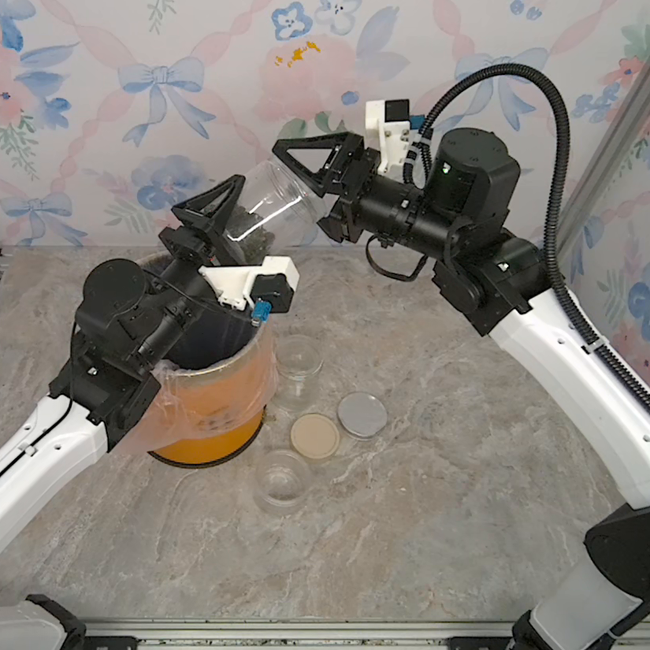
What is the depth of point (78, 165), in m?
1.11
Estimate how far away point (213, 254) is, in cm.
57.2
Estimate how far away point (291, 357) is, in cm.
93.6
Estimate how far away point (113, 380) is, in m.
0.55
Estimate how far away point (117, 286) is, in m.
0.51
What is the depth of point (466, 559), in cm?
85.2
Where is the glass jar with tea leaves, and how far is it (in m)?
(301, 365), 0.930 m
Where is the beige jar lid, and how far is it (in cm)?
(315, 435), 95.8 cm
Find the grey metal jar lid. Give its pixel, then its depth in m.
(358, 414), 0.992 m
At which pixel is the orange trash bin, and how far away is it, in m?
(217, 448), 0.940 m
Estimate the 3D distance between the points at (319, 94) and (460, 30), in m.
0.24
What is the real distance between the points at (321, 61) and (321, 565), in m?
0.78
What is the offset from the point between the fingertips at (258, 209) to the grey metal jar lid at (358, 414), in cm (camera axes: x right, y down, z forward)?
18.2, 28.5, 35.6
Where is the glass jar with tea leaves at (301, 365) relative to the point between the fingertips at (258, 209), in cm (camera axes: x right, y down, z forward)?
7.8, 19.6, 29.3
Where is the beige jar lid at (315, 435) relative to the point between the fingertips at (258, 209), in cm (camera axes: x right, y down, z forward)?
10.4, 31.2, 32.2
